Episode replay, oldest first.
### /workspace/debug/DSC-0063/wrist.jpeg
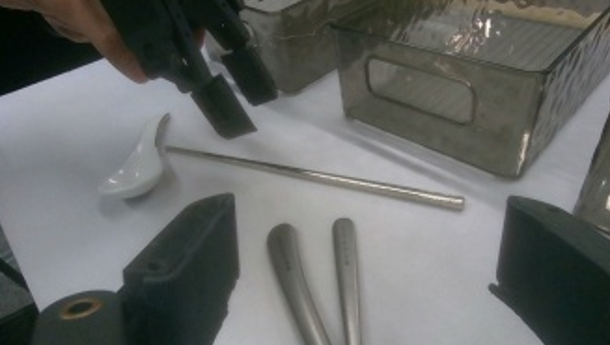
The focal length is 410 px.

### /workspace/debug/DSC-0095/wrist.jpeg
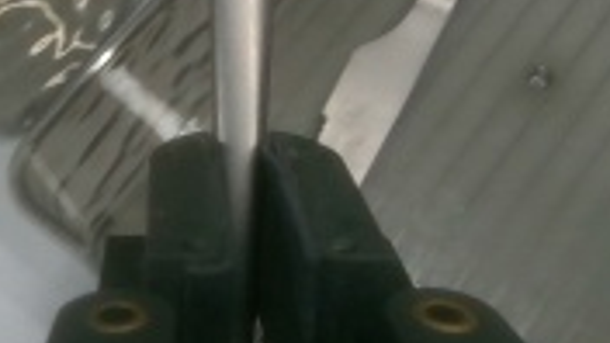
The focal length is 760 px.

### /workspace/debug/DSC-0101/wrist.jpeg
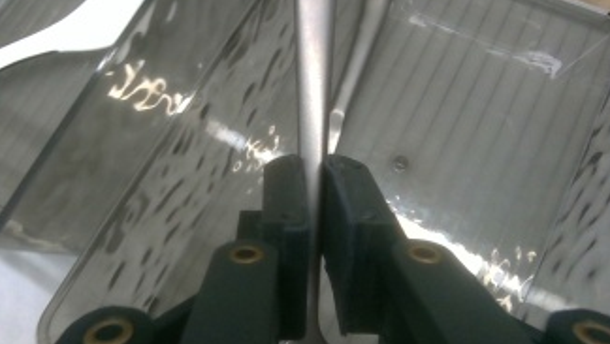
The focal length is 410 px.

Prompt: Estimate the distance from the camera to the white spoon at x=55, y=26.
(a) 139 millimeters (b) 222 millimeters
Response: b

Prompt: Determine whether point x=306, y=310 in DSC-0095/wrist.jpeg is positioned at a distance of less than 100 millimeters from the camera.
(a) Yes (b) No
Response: a

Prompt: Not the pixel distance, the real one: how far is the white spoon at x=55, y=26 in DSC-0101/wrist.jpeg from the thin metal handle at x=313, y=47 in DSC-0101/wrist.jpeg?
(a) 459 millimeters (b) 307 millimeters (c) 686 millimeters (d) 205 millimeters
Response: d

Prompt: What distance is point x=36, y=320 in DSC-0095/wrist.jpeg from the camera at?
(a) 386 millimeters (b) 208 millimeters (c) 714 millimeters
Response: b

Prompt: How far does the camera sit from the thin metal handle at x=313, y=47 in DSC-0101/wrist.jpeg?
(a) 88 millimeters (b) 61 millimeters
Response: a

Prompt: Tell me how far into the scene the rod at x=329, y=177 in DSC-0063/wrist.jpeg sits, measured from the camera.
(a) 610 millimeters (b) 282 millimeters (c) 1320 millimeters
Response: b

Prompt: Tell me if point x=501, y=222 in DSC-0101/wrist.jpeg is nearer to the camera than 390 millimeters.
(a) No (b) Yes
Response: b

